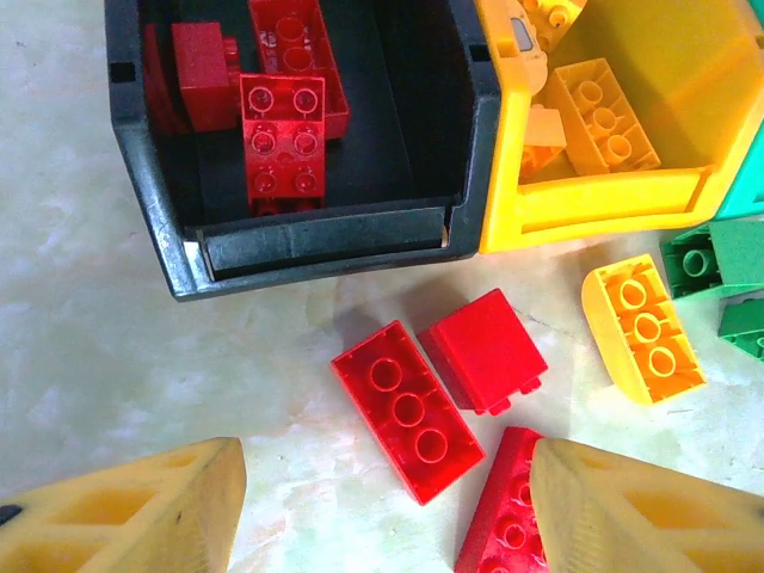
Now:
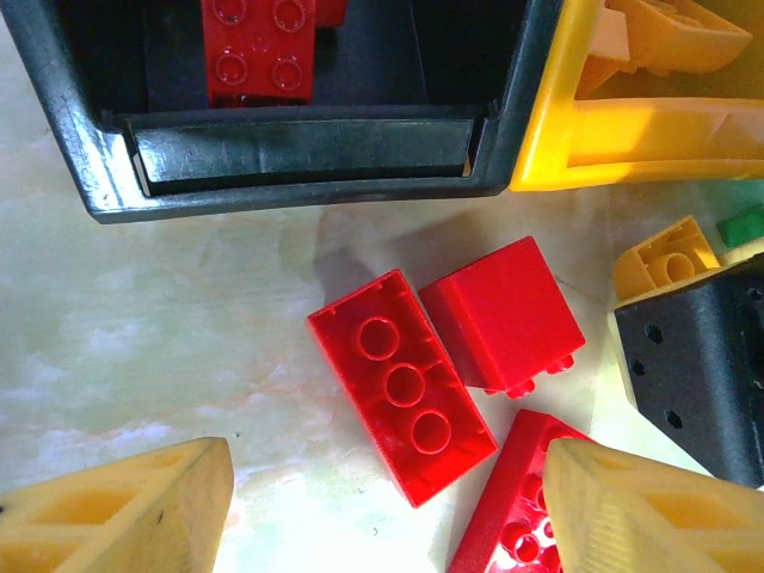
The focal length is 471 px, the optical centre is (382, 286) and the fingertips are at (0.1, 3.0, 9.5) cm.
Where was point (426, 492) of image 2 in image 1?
[431, 493]
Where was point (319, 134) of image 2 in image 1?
[332, 227]
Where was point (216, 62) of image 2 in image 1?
[255, 179]
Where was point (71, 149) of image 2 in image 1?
[164, 255]
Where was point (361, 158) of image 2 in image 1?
[364, 240]
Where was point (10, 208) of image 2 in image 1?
[107, 293]
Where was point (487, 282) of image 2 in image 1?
[466, 325]
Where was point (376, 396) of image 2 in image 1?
[387, 419]
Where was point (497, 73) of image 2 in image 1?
[458, 173]
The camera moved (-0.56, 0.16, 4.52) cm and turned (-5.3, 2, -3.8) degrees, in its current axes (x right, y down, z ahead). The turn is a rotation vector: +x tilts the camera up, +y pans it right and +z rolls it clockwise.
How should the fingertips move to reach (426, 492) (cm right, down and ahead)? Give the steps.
Match in image 1: (431, 493)
Lens distortion: small
Without the rotation = (431, 493) rotated by (5.3, -2, 3.8) degrees = (401, 445)
Disparity in y = 445 - 492 = -47 px
Pixels from centre = 445 - 286 = 159 px
Depth = (focal length × move down - pixels from centre × move ahead) / disparity = (471 × 0.16 - 159 × 4.52) / (-47) = (75.36 - 718.68) / (-47) = -643.32 / (-47) = 13.7 cm
Right of the camera = (x - centre x) × depth / focal length = (426 - 382) × 13.7 / 471 = 1.3 cm
Down from the camera = (y - centre y) × depth / focal length = (492 - 286) × 13.7 / 471 = 6.0 cm
From the fingertips = (right, down, depth) - fingertips = (1.3, 6.0, 13.7) - (0.1, 3.0, 9.5) = (1.2, 3.0, 4.2) cm
Is that point where the fingertips would close? no
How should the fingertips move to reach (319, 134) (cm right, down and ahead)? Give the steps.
Match in image 1: (332, 227)
Lens distortion: small
Without the rotation = (332, 227) rotated by (5.3, -2, 3.8) degrees = (320, 178)
Disparity in y = 178 - 134 = 44 px
Pixels from centre = 178 - 286 = -108 px
Depth = (focal length × move down - pixels from centre × move ahead) / disparity = (471 × 0.16 - (-108) × 4.52) / 44 = (75.36 - (-488.16)) / 44 = 563.52 / 44 = 12.8 cm
Right of the camera = (x - centre x) × depth / focal length = (319 - 382) × 12.8 / 471 = -1.7 cm
Down from the camera = (y - centre y) × depth / focal length = (134 - 286) × 12.8 / 471 = -4.1 cm
From the fingertips = (right, down, depth) - fingertips = (-1.7, -4.1, 12.8) - (0.1, 3.0, 9.5) = (-1.8, -7.1, 3.3) cm
Is that point where the fingertips would close? no
